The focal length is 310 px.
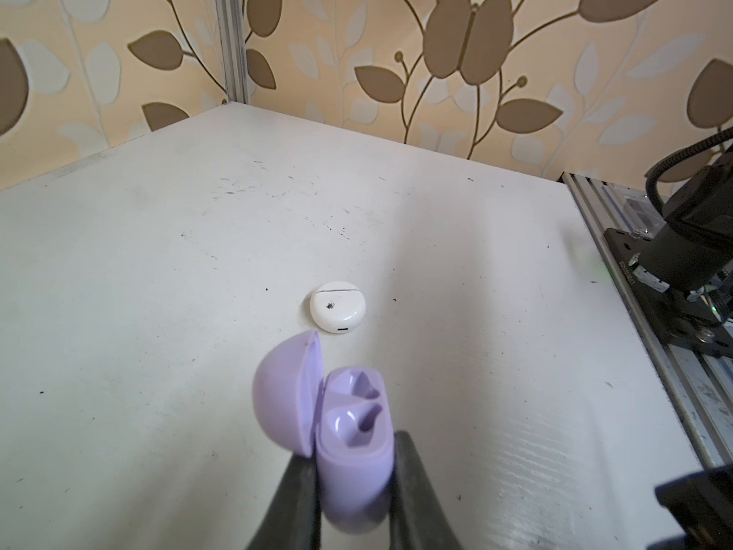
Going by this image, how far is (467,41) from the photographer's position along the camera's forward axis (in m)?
0.558

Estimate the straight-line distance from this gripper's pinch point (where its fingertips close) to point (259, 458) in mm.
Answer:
125

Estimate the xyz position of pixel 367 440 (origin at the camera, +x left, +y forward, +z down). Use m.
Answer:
(0.000, 0.078, 0.039)

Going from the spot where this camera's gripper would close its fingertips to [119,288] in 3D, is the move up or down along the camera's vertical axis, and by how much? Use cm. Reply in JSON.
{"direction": "up", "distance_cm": 3.9}

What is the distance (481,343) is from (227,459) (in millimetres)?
216

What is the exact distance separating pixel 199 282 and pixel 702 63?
0.776 metres

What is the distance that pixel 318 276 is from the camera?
309 mm

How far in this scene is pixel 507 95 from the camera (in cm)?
58.7

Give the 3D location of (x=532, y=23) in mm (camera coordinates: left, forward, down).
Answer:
(-277, 521, -393)

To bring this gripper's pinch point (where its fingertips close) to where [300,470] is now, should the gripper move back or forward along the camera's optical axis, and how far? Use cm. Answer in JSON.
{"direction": "back", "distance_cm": 1.9}

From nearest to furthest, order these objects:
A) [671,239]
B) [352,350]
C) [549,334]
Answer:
[352,350]
[549,334]
[671,239]

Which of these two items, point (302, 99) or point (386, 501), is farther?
point (302, 99)

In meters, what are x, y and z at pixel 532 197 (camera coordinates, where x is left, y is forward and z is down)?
(-0.274, 0.518, -0.120)

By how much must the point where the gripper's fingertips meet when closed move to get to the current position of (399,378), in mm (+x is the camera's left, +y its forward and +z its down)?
(-30, 148, 25)

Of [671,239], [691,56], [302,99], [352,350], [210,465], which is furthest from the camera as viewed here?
[302,99]

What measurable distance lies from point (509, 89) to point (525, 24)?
0.300 feet

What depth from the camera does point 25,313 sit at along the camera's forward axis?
9.16 inches

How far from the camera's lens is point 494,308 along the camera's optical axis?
0.315m

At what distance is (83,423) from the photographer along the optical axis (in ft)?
0.609

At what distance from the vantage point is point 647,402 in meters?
0.261

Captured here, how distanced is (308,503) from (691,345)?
406 millimetres

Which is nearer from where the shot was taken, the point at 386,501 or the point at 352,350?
the point at 386,501

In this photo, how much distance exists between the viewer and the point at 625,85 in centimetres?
53.4

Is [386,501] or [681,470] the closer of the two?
[386,501]

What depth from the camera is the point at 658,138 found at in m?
0.561

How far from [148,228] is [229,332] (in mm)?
174
